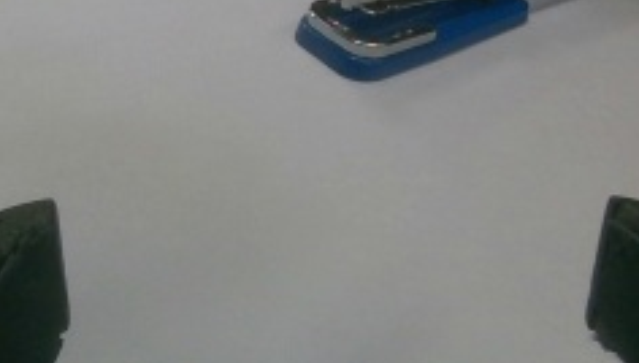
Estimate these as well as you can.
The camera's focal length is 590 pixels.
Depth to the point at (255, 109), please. 10.0in.
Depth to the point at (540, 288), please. 7.8in.
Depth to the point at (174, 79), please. 10.4in.
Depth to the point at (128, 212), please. 7.8in.
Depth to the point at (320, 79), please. 10.9in.
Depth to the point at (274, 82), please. 10.6in.
